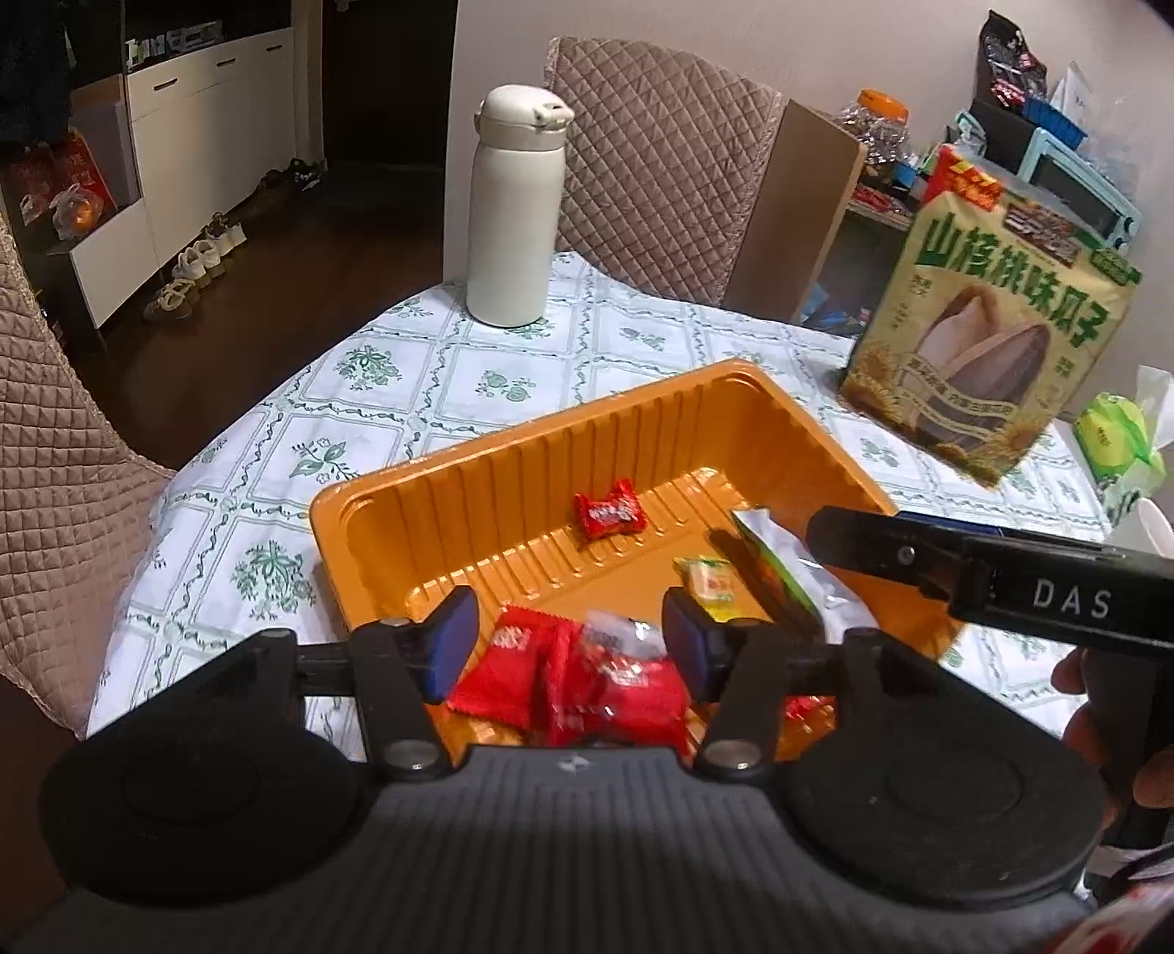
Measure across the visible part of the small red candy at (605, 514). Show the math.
True size ≈ 3.8 cm
Edge pixels: (578, 525), (641, 502)
Size in pixels = √((641 − 578)² + (525 − 502)²) = 67 px
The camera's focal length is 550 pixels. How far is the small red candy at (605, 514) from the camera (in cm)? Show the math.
Distance = focal length × true size ÷ size in pixels = 550 × 3.8 ÷ 67 = 31.2 cm
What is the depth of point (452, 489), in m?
0.25
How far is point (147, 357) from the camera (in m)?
1.38
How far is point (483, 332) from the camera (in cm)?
42.0
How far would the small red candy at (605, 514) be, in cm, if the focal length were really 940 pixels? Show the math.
Distance = focal length × true size ÷ size in pixels = 940 × 3.8 ÷ 67 = 53.3 cm
